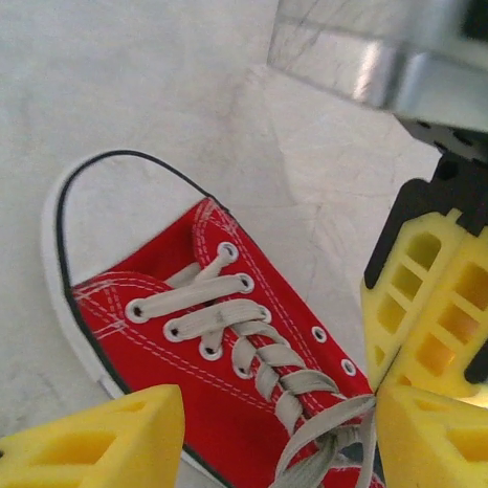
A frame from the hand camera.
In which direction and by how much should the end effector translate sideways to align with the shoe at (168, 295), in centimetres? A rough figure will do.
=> Left 4 centimetres
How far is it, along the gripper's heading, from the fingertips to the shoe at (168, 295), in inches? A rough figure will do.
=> 3 inches
